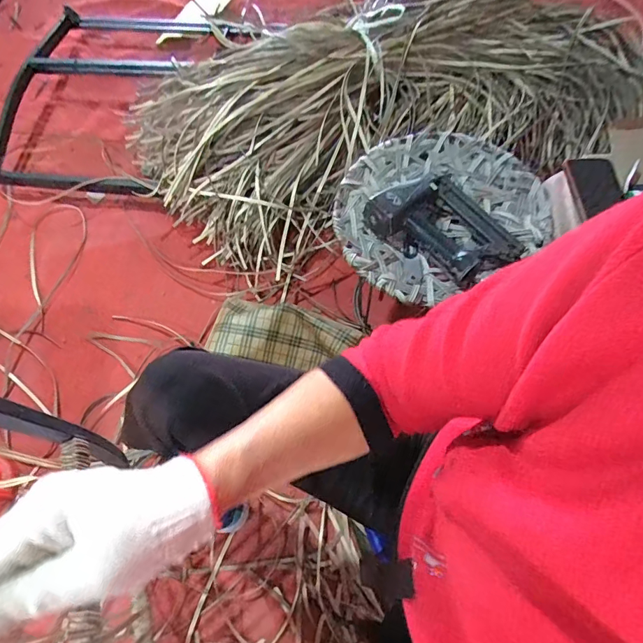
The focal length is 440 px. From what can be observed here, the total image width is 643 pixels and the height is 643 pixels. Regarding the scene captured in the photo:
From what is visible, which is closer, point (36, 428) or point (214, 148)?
point (36, 428)

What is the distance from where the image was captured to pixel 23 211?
1089mm

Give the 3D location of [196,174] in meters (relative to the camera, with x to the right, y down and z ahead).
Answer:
(-0.289, -0.334, 0.990)

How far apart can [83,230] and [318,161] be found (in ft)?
2.037

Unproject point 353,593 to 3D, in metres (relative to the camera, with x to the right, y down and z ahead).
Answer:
(0.056, 0.487, 0.761)

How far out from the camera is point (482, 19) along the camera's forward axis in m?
1.117

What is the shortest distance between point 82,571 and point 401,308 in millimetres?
603

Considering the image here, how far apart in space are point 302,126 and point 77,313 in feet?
2.245

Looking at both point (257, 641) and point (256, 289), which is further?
point (256, 289)

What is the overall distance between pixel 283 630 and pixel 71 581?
0.688 meters

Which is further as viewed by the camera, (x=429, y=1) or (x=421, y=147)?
(x=429, y=1)

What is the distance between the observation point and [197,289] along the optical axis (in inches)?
40.75

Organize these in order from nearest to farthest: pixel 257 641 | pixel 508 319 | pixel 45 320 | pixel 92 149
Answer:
pixel 508 319 < pixel 257 641 < pixel 45 320 < pixel 92 149

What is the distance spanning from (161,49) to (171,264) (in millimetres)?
859

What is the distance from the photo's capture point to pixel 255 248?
1031mm

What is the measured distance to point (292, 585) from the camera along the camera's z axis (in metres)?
0.760

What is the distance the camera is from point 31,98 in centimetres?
133.4

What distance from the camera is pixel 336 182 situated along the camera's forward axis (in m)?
1.055

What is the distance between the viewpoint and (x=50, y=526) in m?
0.194

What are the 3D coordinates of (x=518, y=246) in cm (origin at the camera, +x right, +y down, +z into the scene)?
(30.8, -11.7, 73.7)

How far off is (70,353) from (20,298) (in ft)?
0.687

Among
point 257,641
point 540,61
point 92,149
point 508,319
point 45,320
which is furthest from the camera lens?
point 92,149

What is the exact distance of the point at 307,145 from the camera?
104.8 centimetres
